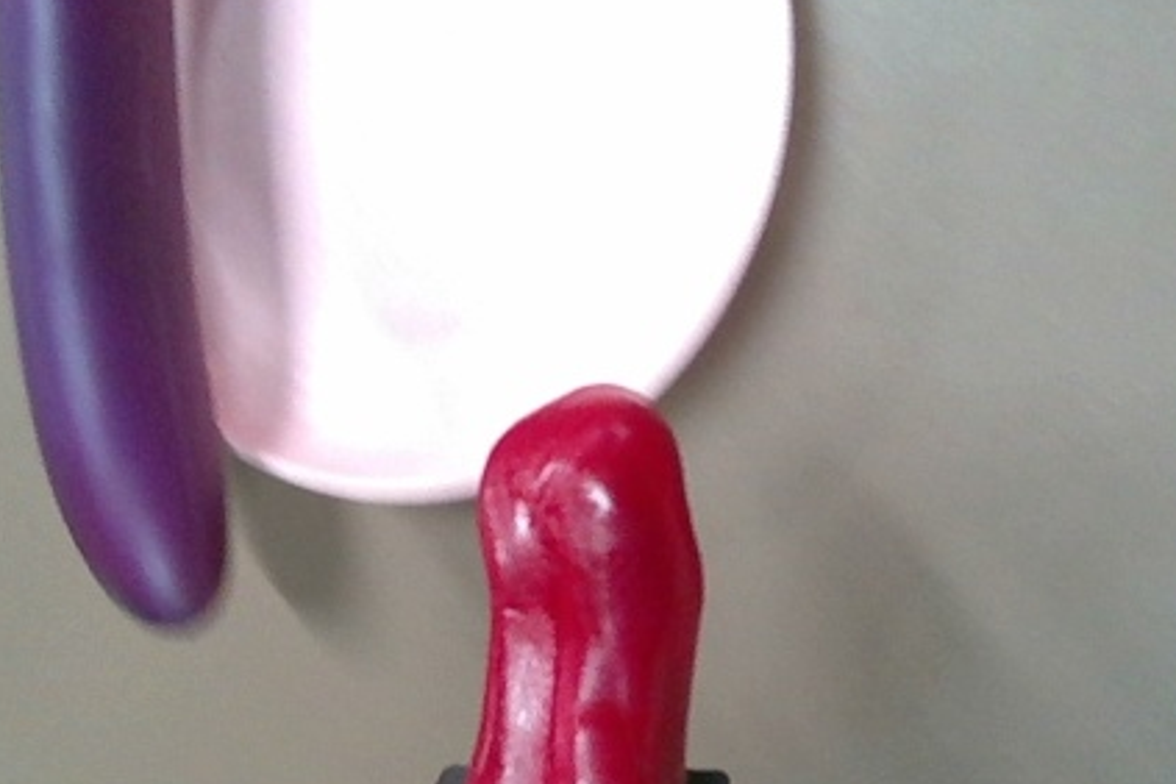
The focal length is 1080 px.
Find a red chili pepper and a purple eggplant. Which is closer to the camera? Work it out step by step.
Red chili pepper: at (576, 729), depth ≈ 12.6 cm
Purple eggplant: at (98, 204), depth ≈ 23.6 cm
Depths: 12.6 < 23.6
Closer: red chili pepper
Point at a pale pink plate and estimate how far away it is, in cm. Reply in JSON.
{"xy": [501, 123], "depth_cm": 26.0}
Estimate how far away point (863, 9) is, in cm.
23.6
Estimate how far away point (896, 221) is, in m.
0.243
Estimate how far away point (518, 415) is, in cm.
25.9
